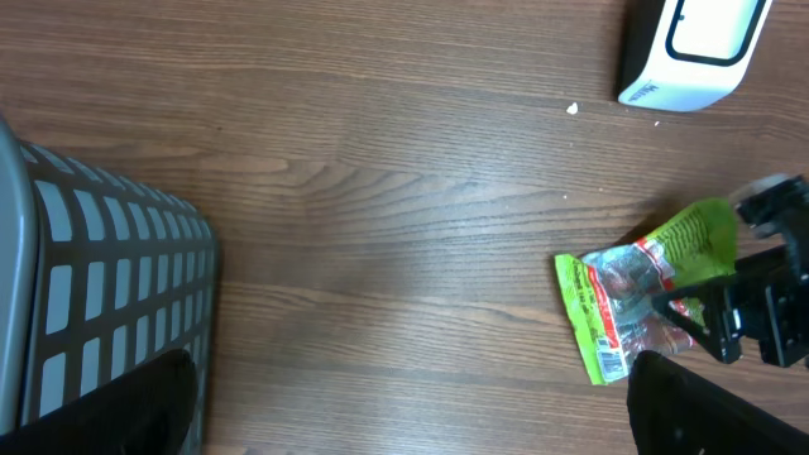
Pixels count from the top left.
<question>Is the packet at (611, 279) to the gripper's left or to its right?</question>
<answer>Right</answer>
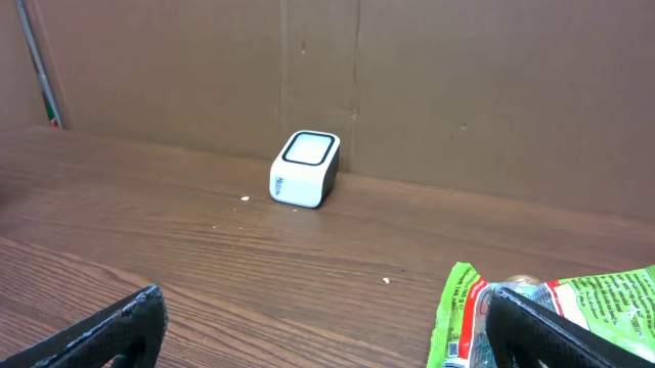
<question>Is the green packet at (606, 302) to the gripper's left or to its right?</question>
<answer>Right</answer>
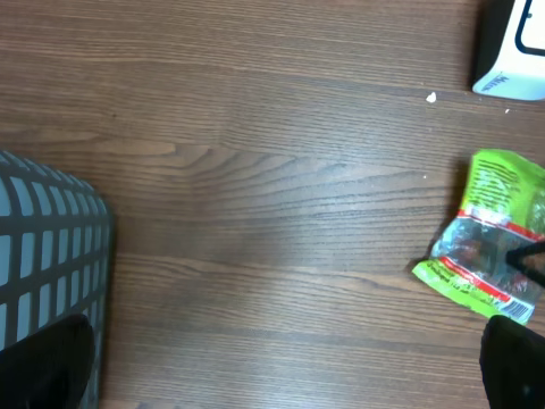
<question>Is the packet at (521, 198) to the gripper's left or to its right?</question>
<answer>Right</answer>
